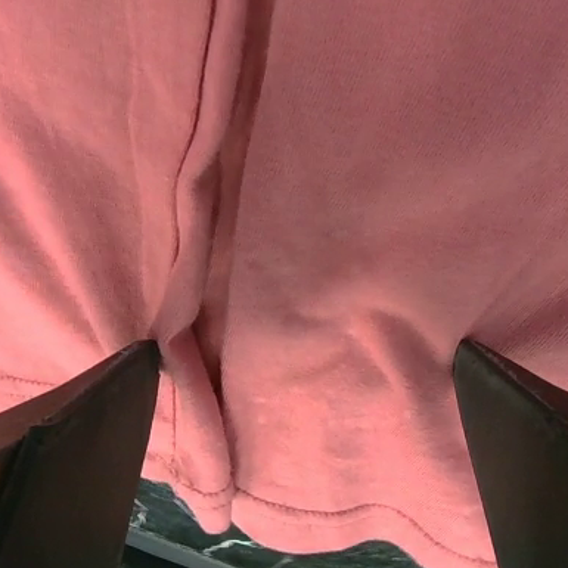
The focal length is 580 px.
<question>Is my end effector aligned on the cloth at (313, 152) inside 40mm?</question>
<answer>no</answer>
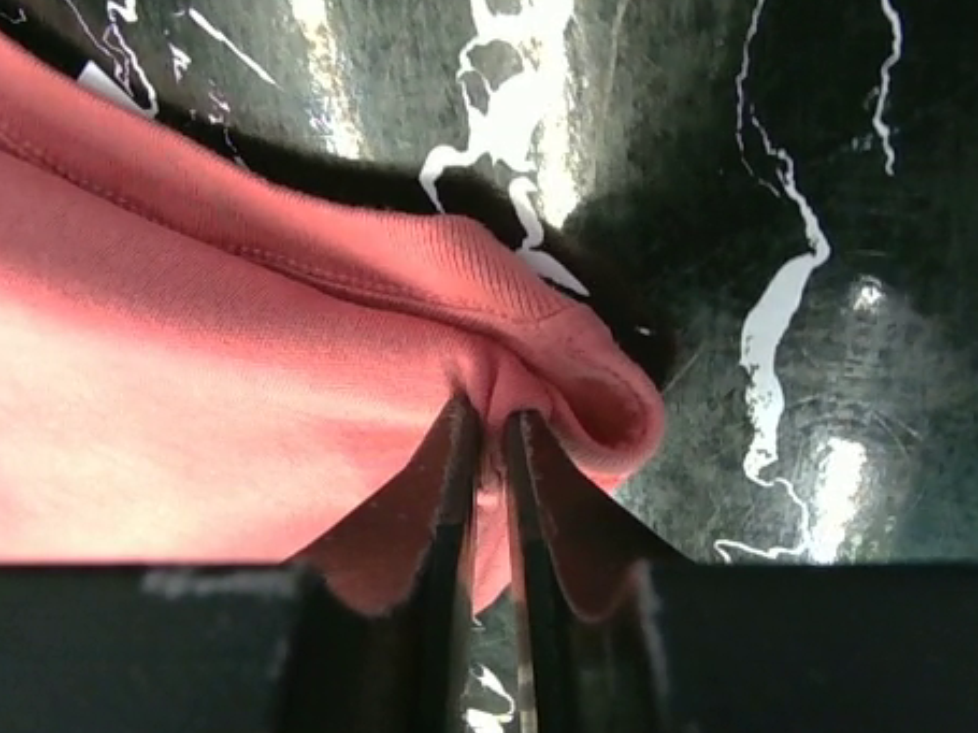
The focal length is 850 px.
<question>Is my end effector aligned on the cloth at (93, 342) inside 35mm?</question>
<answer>no</answer>
